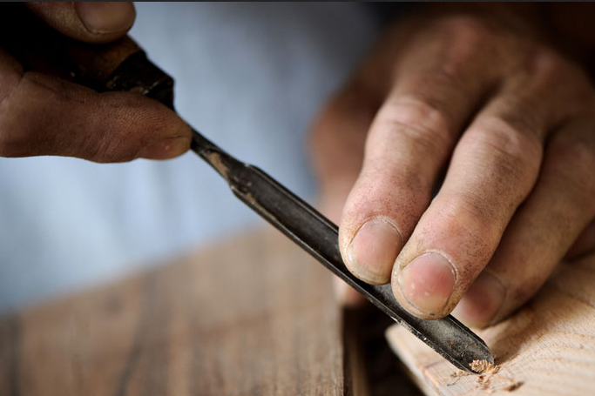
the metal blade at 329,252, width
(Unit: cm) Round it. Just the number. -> 1
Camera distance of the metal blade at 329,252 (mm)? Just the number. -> 208
